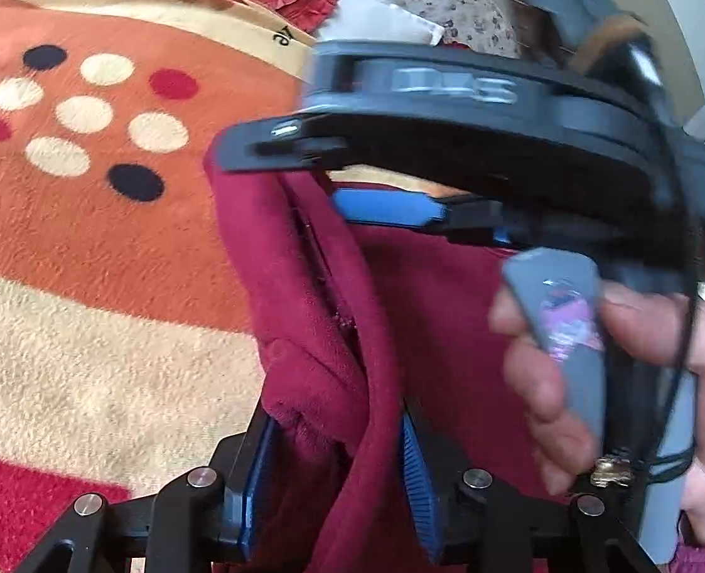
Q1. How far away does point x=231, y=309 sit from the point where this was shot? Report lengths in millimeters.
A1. 189 millimeters, roughly.

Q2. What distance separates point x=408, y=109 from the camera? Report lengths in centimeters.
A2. About 7.3 centimeters from the camera.

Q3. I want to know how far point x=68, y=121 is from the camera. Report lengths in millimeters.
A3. That's 170 millimeters.

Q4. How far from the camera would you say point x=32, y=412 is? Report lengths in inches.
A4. It's 4.1 inches away.

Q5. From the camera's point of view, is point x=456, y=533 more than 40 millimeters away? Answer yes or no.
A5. Yes

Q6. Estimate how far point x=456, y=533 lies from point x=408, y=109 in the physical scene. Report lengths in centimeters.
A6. Roughly 8.6 centimeters.

